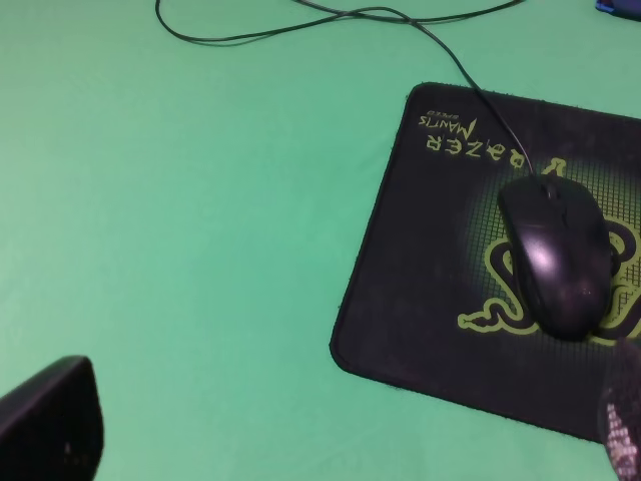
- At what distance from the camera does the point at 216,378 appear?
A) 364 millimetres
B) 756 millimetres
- A
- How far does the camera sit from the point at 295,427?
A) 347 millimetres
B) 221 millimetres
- A
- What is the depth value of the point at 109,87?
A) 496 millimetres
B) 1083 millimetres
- A
